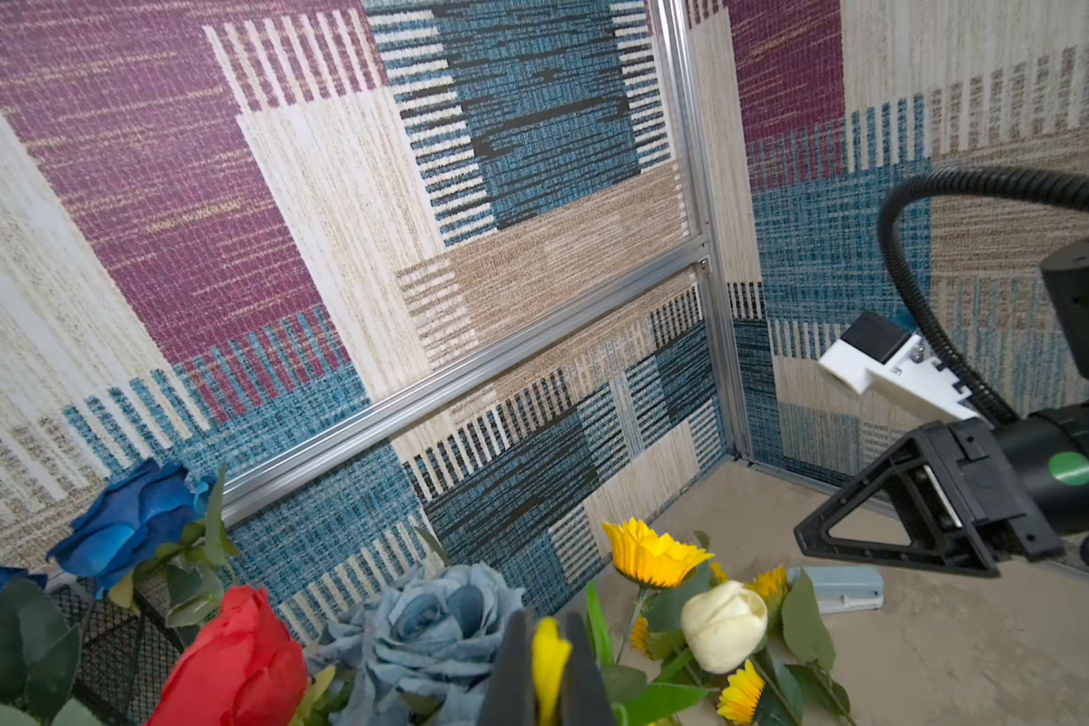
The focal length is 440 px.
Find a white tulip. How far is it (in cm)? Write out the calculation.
Pixel: (725, 614)
Edges: (688, 644), (766, 607)
Apparent size = sqrt((766 - 688)^2 + (644 - 607)^2) = 86 px
Actual size ≈ 4.4 cm
Distance = focal length * actual size / apparent size = 440 * 4.4 / 86 = 22.5 cm
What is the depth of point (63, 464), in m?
0.352
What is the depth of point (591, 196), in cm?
60.7
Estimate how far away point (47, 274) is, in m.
0.330
